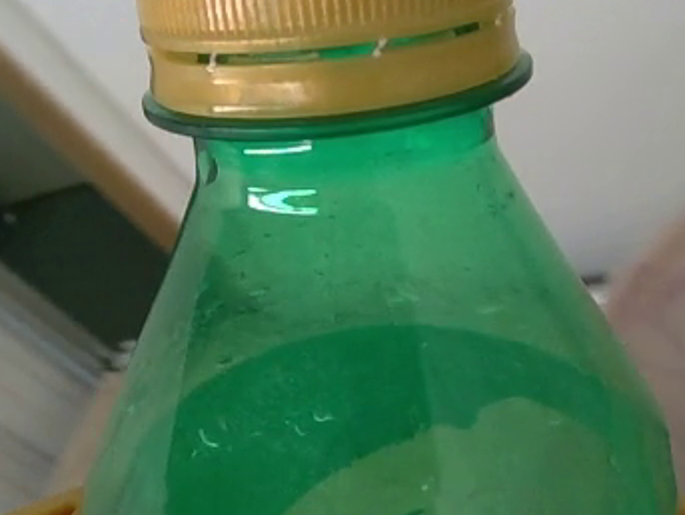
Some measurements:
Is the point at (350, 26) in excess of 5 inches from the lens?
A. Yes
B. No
B. No
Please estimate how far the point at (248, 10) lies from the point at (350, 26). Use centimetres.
0.8 centimetres
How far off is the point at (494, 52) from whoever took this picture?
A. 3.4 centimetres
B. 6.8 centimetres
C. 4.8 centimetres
B. 6.8 centimetres
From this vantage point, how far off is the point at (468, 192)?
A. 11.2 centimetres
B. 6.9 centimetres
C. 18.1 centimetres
B. 6.9 centimetres
